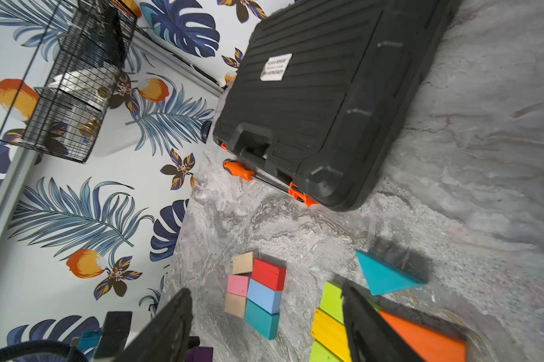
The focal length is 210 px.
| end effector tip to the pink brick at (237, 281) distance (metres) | 0.300 |
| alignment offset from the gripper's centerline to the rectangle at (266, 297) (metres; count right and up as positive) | [-0.005, -0.193] |
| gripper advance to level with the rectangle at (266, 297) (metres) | 0.142 |
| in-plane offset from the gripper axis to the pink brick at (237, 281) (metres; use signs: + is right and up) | [-0.057, -0.223] |
